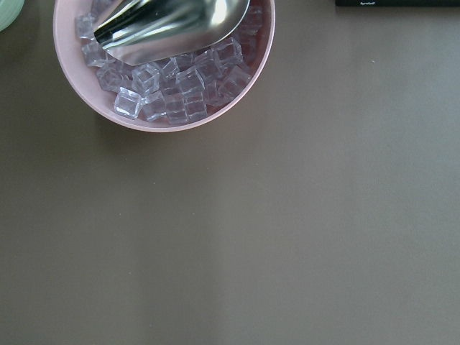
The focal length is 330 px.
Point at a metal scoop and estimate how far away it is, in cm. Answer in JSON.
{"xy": [173, 21], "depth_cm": 30.6}
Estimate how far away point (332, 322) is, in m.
0.387
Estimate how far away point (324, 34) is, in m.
0.395
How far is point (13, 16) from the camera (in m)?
0.387
